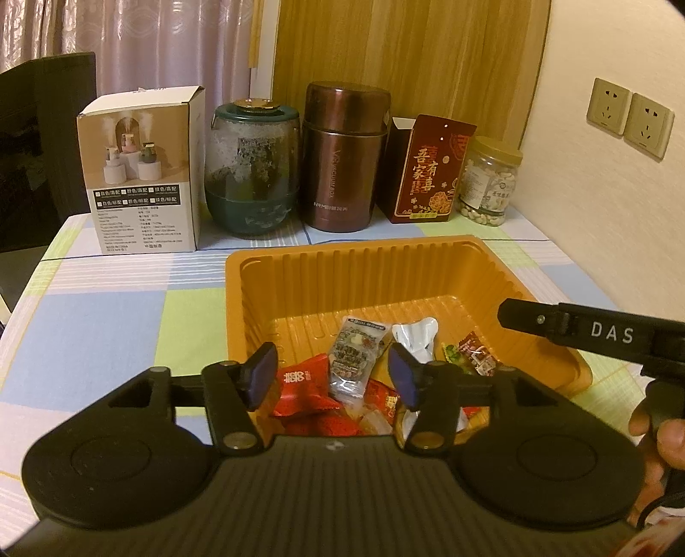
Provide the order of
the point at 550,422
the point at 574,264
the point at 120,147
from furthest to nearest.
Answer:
the point at 574,264, the point at 120,147, the point at 550,422

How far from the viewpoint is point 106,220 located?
30.8 cm

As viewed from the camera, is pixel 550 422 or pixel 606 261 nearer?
pixel 550 422

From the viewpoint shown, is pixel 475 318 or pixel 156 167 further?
pixel 475 318

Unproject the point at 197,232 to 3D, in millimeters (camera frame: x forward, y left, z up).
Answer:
(370, 170, 49)

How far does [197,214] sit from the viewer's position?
1.195ft

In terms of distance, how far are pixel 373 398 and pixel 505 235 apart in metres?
0.417

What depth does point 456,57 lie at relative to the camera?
1.363ft

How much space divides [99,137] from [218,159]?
14.6 cm

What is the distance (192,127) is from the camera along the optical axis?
29.1 cm

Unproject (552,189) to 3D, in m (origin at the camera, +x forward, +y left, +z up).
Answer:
(0.505, -0.426, 0.160)

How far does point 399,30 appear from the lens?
1.222 ft

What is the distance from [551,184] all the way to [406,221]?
0.330m

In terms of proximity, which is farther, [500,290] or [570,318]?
[500,290]

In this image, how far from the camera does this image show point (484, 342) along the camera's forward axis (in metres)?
0.305

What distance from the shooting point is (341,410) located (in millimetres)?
210

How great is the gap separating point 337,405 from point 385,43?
0.468m

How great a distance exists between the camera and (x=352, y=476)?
1.99 inches

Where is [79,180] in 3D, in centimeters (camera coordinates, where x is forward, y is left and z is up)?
(50.1, 54.0, 19.3)

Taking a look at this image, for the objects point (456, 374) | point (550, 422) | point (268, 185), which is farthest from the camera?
point (268, 185)

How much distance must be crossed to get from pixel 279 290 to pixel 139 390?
0.711 feet

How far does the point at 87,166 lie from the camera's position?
0.853ft

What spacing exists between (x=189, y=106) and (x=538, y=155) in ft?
2.034
